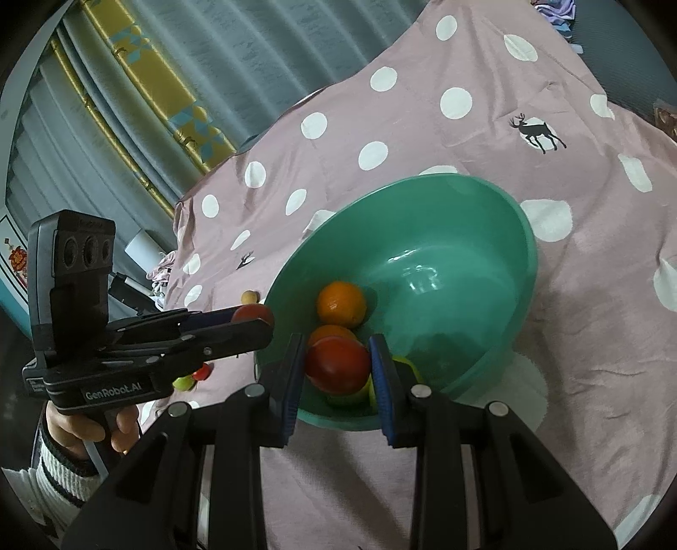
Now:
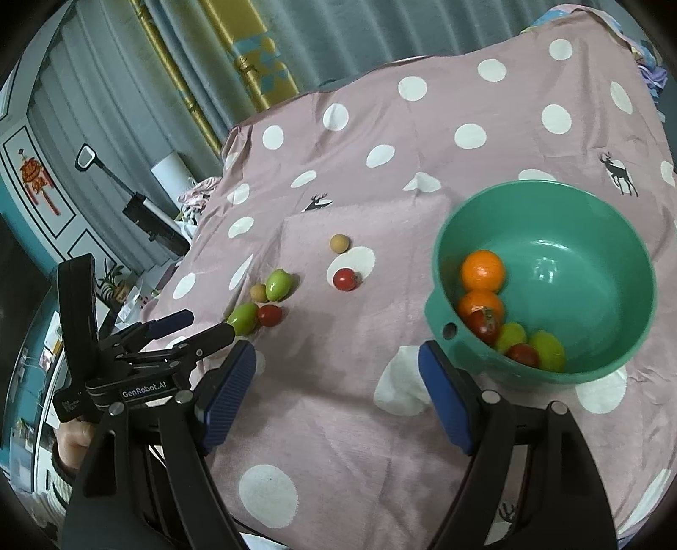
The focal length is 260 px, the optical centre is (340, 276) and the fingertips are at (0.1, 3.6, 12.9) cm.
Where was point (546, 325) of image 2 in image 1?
[423, 342]
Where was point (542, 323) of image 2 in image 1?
[419, 340]
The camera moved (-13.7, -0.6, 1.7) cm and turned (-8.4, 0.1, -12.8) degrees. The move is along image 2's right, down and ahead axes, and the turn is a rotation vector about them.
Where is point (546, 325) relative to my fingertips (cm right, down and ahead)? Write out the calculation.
Same point in image 1: (423, 342)
Lens distortion: too large to triangulate
Depth by eye ≈ 18.0 cm
Right of the camera ≈ 18.9 cm
Down from the camera ≈ 4.6 cm
Offset = (right, down, depth) − fingertips = (18.9, 4.6, 18.0) − (0.1, 3.6, 12.9) = (18.8, 1.0, 5.1) cm
Between the fingers? no
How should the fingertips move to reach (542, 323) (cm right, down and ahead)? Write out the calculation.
Same point in image 1: (419, 340)
Lens distortion: too large to triangulate
Depth by eye ≈ 18.4 cm
Right of the camera ≈ 18.7 cm
Down from the camera ≈ 4.4 cm
Offset = (right, down, depth) − fingertips = (18.7, 4.4, 18.4) − (0.1, 3.6, 12.9) = (18.6, 0.8, 5.5) cm
Between the fingers? no
